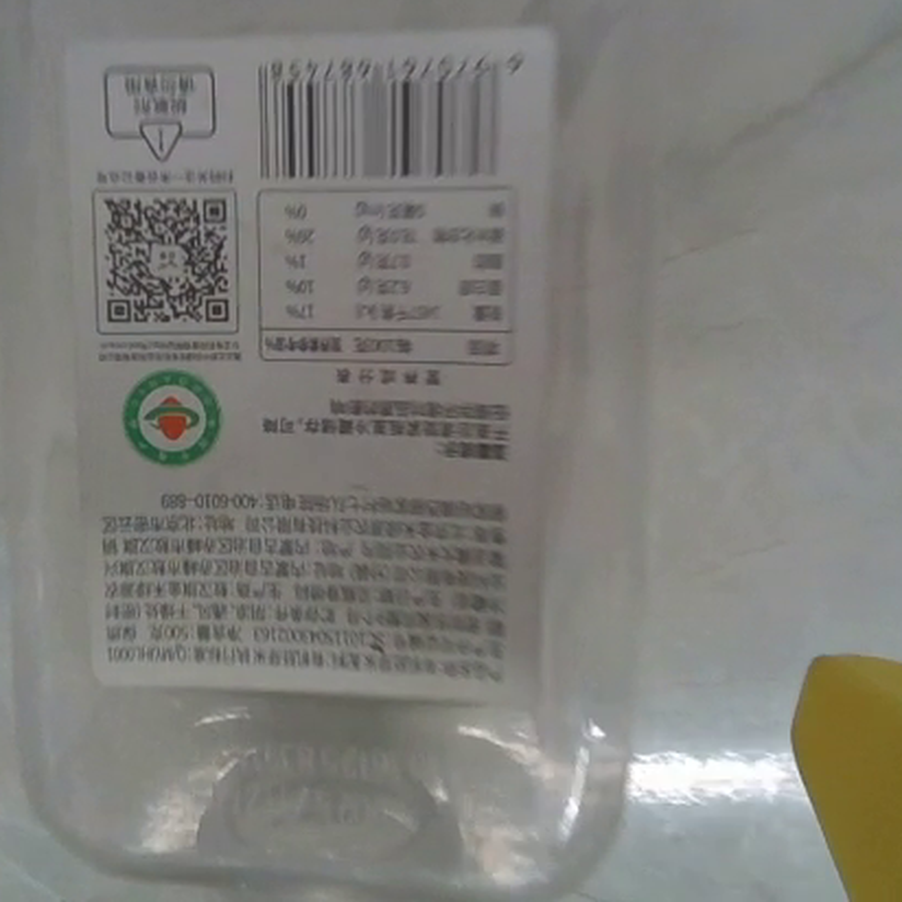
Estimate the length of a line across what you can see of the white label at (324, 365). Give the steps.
True size ≈ 8.8 cm
Endpoints: (79, 365), (546, 365)
Apparent size = 546 − 79 = 467 px
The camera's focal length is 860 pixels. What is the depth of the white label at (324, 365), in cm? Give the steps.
Depth = focal length × true size / apparent size = 860 × 8.8 / 467 = 16.2 cm
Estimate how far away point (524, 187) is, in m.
0.15
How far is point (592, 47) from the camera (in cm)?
15.0
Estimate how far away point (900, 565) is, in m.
0.15
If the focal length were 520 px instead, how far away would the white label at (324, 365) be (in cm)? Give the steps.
Depth = focal length × true size / apparent size = 520 × 8.8 / 467 = 9.8 cm
